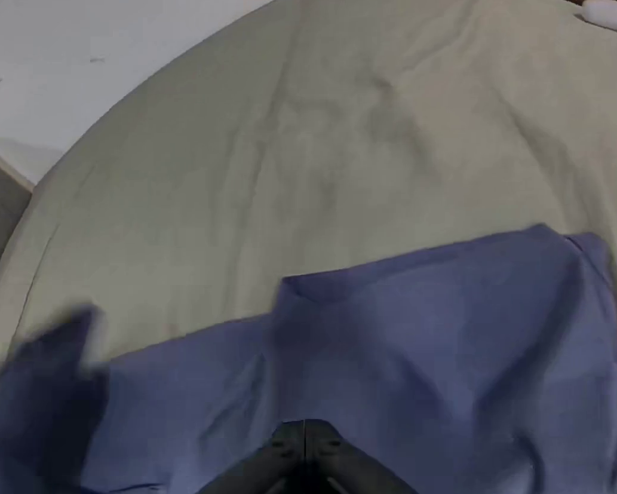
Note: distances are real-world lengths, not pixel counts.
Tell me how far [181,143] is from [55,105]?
90.0 centimetres

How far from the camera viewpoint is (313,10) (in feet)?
1.915

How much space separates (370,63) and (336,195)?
0.205m

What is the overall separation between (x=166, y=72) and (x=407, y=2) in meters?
0.675

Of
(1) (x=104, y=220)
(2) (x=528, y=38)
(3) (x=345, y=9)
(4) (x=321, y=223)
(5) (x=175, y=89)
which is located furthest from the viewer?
(5) (x=175, y=89)

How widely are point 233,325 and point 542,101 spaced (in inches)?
11.83

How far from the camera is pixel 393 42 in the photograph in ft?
1.204

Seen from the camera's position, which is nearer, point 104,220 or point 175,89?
point 104,220

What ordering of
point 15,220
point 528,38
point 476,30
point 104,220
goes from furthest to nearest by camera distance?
1. point 15,220
2. point 104,220
3. point 476,30
4. point 528,38

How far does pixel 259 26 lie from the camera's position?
0.668m

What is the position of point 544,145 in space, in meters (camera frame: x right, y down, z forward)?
(0.169, -0.078, 0.202)

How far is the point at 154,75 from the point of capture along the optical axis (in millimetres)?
900

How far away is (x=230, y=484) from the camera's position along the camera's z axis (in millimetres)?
65

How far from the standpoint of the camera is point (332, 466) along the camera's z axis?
0.072 m

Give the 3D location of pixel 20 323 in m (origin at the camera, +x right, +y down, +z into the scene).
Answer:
(-0.489, 0.114, 0.428)

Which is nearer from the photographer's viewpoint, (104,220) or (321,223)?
(321,223)

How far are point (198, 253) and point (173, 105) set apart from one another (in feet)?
1.424

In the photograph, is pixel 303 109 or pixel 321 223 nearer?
pixel 321 223

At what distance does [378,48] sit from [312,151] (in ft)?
0.631

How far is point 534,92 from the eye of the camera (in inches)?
9.22

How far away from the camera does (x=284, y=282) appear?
21.7 cm

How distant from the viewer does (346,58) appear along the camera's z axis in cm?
38.2

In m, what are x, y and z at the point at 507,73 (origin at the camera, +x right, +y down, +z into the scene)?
(0.184, -0.167, 0.260)
